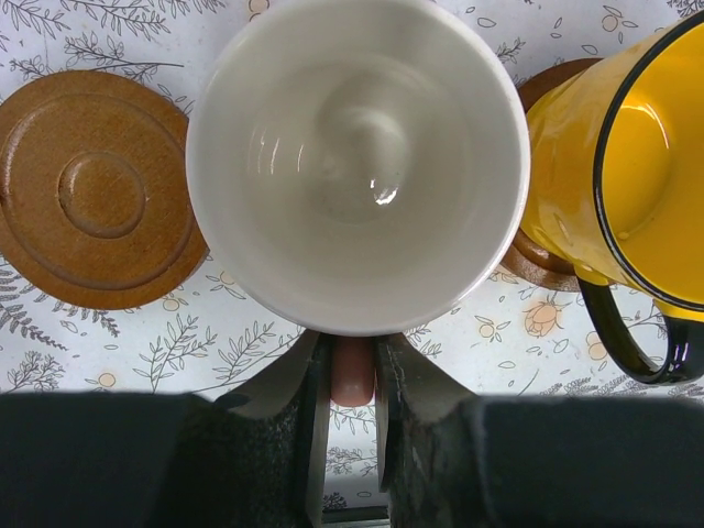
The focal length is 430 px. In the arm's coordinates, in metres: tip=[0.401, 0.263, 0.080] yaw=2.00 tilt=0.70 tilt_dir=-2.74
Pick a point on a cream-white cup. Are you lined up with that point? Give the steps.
Cream-white cup: at (358, 151)
Going straight down, the gripper lands at: (353, 322)
Gap right in the image ≈ 0.002 m
Gap up in the image ≈ 0.058 m
Image right, in the arm's axes = (cos(yaw), sin(yaw)) = (cos(2.00), sin(2.00)) = (-0.416, 0.909)
Image up, in the arm's axes = (-sin(yaw), cos(yaw)) = (-0.909, -0.416)
Move = gap right · image right + gap up · image up = 0.002 · (-0.416, 0.909) + 0.058 · (-0.909, -0.416) = (-0.054, -0.022) m
New position = tip + move = (0.401, 0.263) + (-0.054, -0.022) = (0.347, 0.241) m
Distance to move = √((-0.054)² + (-0.022)²) = 0.058 m
Lined up (within 0.02 m)? 0.058 ≥ 0.02, so no
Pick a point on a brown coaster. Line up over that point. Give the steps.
Brown coaster: at (99, 228)
Going straight down, the gripper lands at: (353, 322)
Gap right in the image ≈ -0.121 m
Gap up in the image ≈ 0.029 m
Image right, in the arm's axes = (cos(yaw), sin(yaw)) = (cos(2.00), sin(2.00)) = (-0.416, 0.909)
Image up, in the arm's axes = (-sin(yaw), cos(yaw)) = (-0.909, -0.416)
Move = gap right · image right + gap up · image up = -0.121 · (-0.416, 0.909) + 0.029 · (-0.909, -0.416) = (0.024, -0.122) m
New position = tip + move = (0.401, 0.263) + (0.024, -0.122) = (0.425, 0.141) m
Distance to move = √(0.024² + (-0.122)²) = 0.124 m
Lined up before moving (within 0.02 m)? 0.124 ≥ 0.02, so no
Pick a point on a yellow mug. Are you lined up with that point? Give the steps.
Yellow mug: at (617, 193)
Going straight down, the gripper lands at: (353, 322)
Gap right in the image ≈ 0.126 m
Gap up in the image ≈ 0.045 m
Image right, in the arm's axes = (cos(yaw), sin(yaw)) = (cos(2.00), sin(2.00)) = (-0.416, 0.909)
Image up, in the arm's axes = (-sin(yaw), cos(yaw)) = (-0.909, -0.416)
Move = gap right · image right + gap up · image up = 0.126 · (-0.416, 0.909) + 0.045 · (-0.909, -0.416) = (-0.093, 0.096) m
New position = tip + move = (0.401, 0.263) + (-0.093, 0.096) = (0.308, 0.359) m
Distance to move = √((-0.093)² + 0.096²) = 0.134 m
Lined up (within 0.02 m)? 0.134 ≥ 0.02, so no
